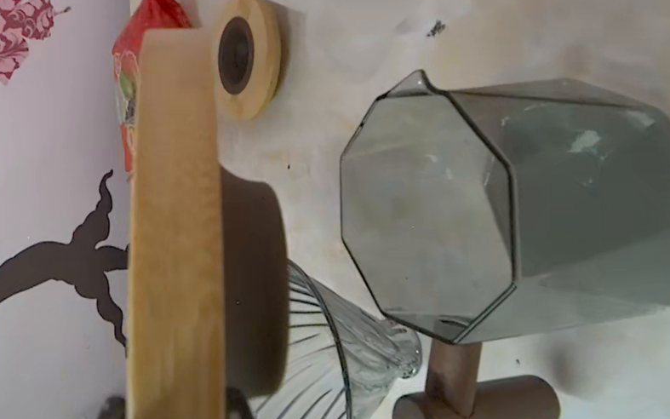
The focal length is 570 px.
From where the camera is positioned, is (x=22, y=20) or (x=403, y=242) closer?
(x=403, y=242)

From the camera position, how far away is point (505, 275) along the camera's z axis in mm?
197

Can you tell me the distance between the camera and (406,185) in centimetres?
22.4

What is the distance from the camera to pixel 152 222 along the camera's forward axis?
0.074 meters

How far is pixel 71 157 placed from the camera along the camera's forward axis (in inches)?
30.06

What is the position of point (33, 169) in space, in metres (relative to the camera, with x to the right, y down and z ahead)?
(-0.419, -0.045, 0.732)

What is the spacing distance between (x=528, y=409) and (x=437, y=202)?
10.1 centimetres

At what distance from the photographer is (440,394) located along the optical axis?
0.799 ft

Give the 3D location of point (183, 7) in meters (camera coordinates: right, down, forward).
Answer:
(-0.165, -0.208, 0.593)

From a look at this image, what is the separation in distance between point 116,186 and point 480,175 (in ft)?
2.337

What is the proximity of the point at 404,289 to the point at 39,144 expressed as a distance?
672 mm

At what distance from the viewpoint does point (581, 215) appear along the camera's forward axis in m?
0.204

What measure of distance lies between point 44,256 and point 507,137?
2.375ft

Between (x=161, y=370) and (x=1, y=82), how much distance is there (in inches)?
30.58

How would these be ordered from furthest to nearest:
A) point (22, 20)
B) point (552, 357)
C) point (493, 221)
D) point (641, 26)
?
point (22, 20)
point (552, 357)
point (641, 26)
point (493, 221)

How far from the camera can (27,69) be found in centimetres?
71.1

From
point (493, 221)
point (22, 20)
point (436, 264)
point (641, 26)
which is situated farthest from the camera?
point (22, 20)

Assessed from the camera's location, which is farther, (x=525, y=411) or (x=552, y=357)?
(x=552, y=357)

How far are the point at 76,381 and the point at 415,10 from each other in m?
0.706

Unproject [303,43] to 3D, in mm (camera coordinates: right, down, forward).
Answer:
(-24, -117, 428)

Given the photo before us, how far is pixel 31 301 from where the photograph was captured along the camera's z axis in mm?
751

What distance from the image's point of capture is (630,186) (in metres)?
0.212

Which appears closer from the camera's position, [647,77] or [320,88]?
[647,77]
